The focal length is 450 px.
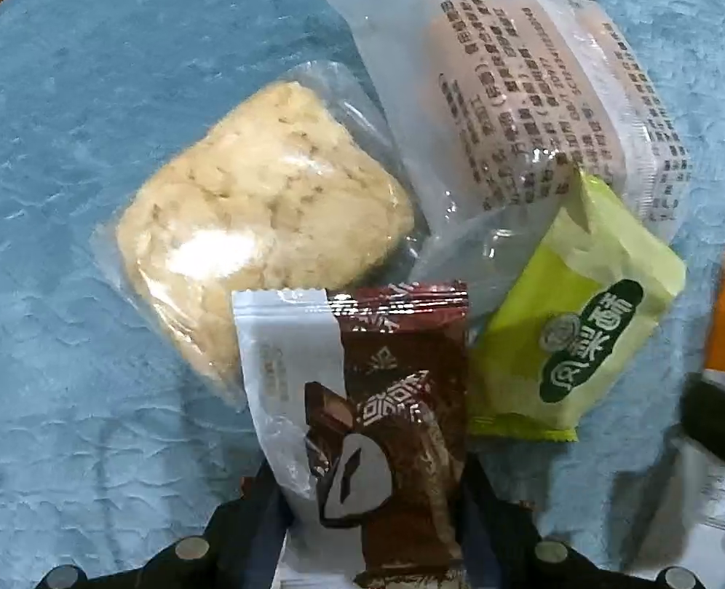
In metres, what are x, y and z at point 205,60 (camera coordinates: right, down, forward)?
(-0.049, -0.077, 0.124)

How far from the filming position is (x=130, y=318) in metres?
0.100

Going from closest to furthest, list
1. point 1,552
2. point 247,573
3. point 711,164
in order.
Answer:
point 247,573
point 1,552
point 711,164

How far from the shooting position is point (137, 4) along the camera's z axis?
0.129 meters

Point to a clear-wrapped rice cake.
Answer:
[259,209]

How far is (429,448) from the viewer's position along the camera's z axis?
0.262 feet

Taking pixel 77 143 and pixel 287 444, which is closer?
pixel 287 444

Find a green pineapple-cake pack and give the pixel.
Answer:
(578, 325)

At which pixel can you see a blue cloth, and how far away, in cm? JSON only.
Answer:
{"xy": [3, 295], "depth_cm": 10.0}

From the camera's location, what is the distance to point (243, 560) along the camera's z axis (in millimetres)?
66

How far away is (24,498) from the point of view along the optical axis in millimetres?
91

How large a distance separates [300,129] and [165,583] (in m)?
0.101

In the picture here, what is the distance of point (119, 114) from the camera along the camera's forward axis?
0.392 ft

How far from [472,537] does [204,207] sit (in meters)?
0.094

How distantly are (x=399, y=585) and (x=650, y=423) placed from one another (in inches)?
2.93

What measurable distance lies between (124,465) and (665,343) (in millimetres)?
140

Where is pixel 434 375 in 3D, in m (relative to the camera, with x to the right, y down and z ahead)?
(0.013, 0.014, 0.076)

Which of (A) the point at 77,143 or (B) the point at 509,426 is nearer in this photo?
(B) the point at 509,426

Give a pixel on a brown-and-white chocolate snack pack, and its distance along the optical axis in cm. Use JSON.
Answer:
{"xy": [367, 434], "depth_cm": 7.9}

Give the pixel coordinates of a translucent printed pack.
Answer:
(521, 77)

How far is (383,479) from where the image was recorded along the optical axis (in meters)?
0.082

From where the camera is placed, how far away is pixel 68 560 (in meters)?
0.088
